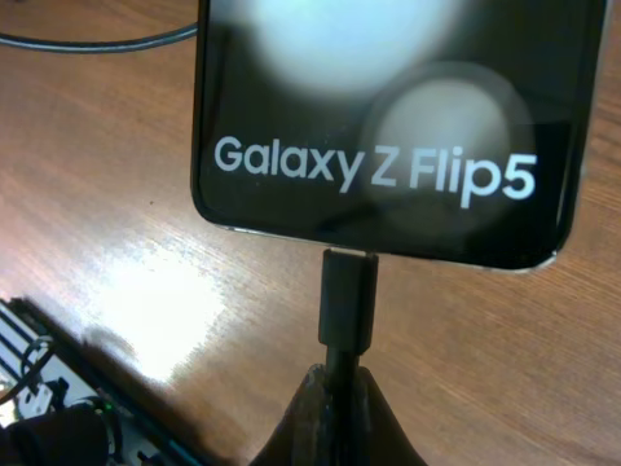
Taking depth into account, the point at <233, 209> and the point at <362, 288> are 29 mm apart.
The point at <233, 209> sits 82 mm from the camera.
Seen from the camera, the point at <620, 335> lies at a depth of 225 mm.
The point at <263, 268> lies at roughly 340 mm from the camera.
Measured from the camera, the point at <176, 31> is 399 mm away.
